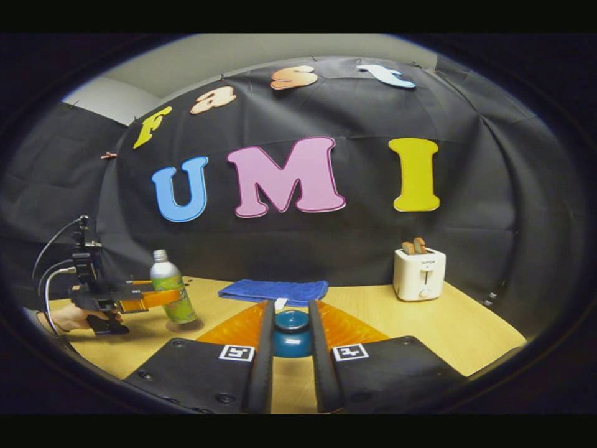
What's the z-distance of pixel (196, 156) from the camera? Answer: Roughly 59.6cm.
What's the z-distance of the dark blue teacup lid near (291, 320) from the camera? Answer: Roughly 11.2cm.
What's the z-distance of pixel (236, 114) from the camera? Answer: Roughly 52.9cm.
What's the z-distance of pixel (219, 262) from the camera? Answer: Roughly 68.5cm.
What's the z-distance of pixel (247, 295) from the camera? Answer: Roughly 54.8cm.
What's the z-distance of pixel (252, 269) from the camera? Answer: Roughly 65.7cm.
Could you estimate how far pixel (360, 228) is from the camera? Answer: Its depth is about 52.9cm.
